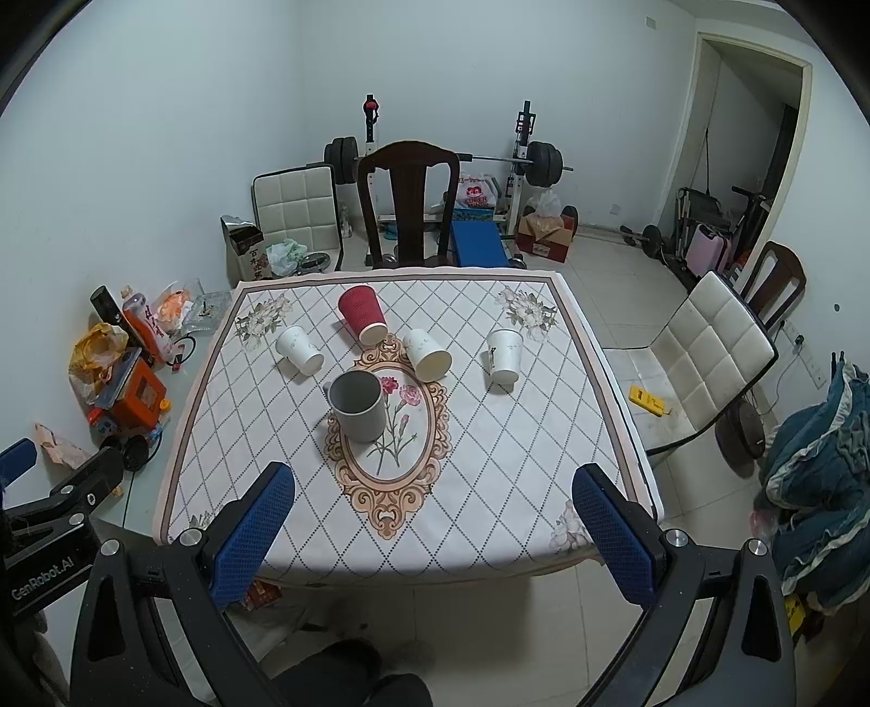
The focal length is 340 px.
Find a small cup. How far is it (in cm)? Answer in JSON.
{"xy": [430, 359], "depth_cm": 59.7}
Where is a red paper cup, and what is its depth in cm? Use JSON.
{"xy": [358, 305], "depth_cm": 66.6}
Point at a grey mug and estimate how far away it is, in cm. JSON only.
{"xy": [354, 396], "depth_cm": 53.2}
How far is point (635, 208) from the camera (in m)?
2.412
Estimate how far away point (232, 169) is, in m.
1.040
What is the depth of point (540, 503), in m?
0.486
